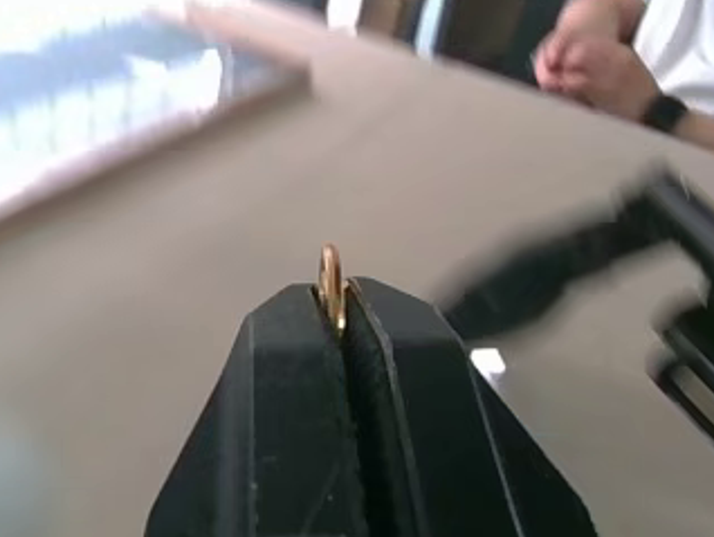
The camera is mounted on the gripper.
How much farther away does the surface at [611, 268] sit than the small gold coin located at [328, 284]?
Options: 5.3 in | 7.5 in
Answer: 7.5 in
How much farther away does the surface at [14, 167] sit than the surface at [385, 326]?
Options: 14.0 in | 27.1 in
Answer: 14.0 in
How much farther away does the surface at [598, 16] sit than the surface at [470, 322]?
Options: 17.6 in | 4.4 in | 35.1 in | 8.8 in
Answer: 35.1 in
